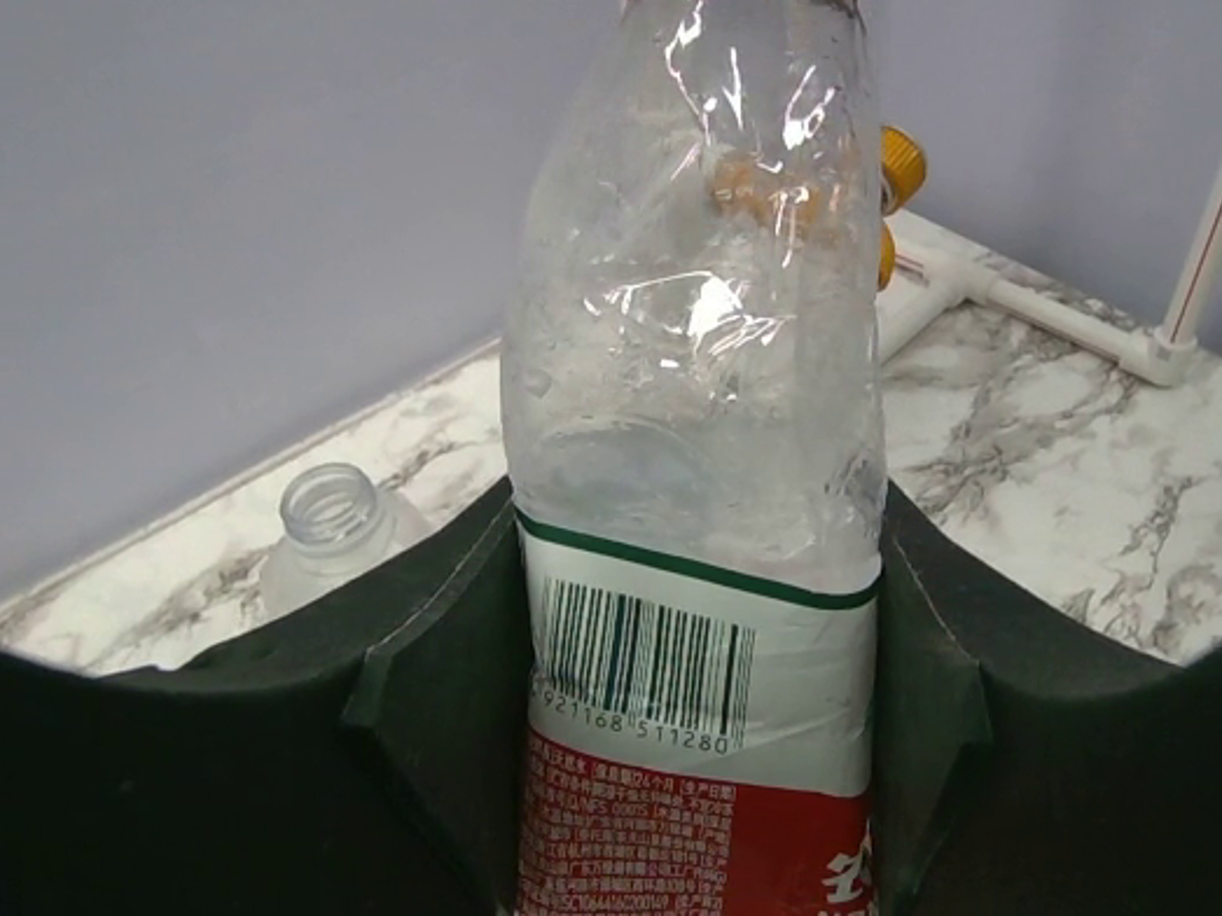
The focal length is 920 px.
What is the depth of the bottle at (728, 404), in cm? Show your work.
Real span ≈ 4.4 cm
Edge pixels: (503, 404), (879, 404)
Span in pixels = 879 - 503 = 376 px
Distance = focal length × real span / span in pixels = 920 × 4.4 / 376 = 10.8 cm
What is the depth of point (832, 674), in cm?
10.1
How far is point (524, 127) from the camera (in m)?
0.744
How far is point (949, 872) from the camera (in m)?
0.072
